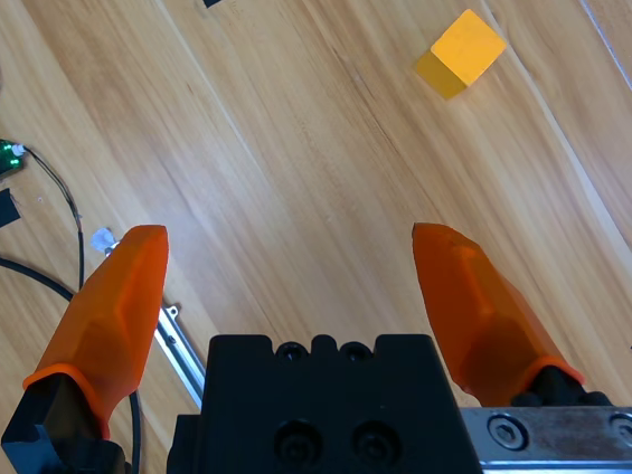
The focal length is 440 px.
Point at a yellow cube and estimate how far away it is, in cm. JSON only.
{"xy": [467, 49], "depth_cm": 29.8}
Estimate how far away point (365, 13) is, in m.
0.34
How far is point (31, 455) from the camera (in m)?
0.07
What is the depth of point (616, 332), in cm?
34.5
